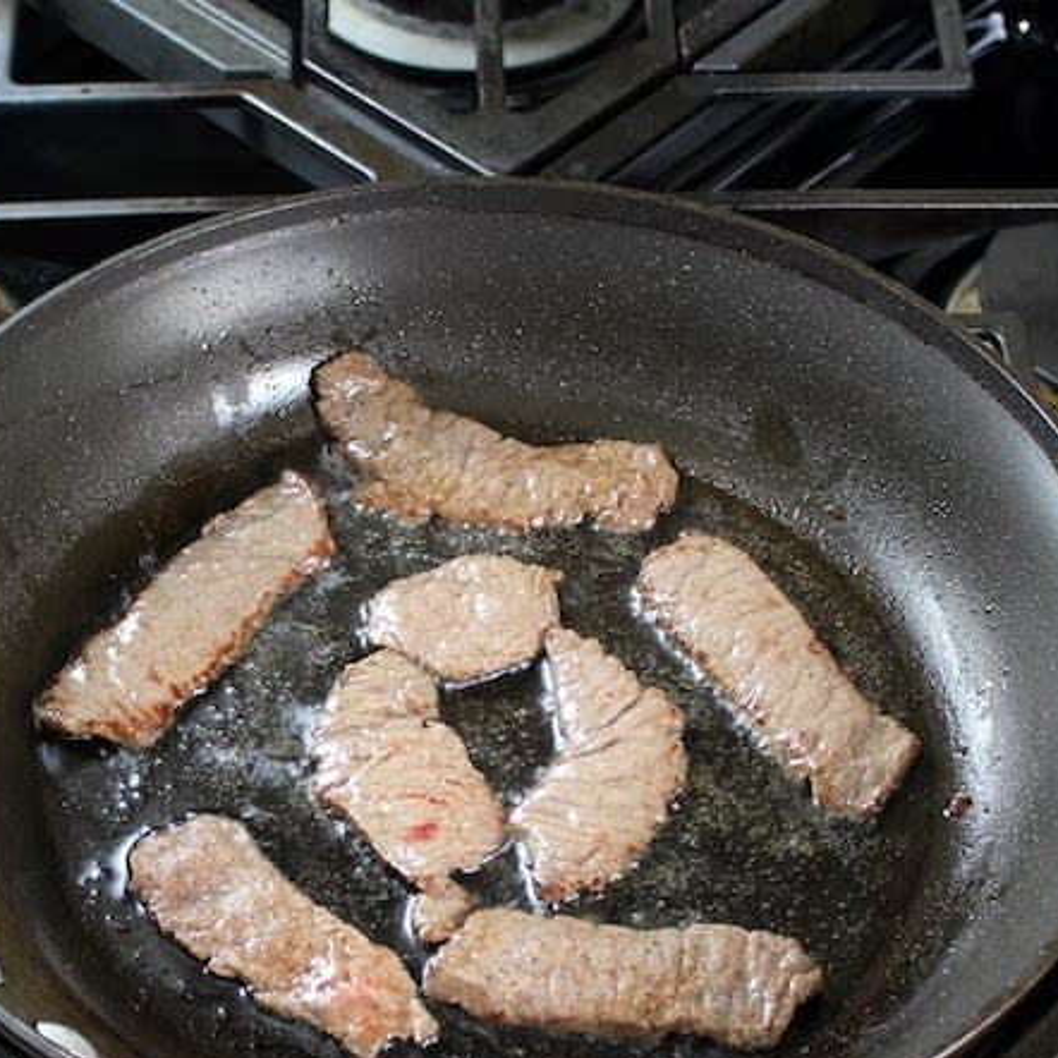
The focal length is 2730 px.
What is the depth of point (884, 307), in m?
0.673
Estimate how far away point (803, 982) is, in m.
0.594
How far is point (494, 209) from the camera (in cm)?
69.3
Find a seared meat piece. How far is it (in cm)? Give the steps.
Pixel: (625, 975)
Edges: (429, 965), (817, 989)
Size in the image = sqrt((817 - 429)^2 + (989 - 965)^2) = 389 px
Actual size: about 8.5 cm
Depth = focal length * actual size / size in the image = 2730 * 8.5 / 389 = 59.7 cm
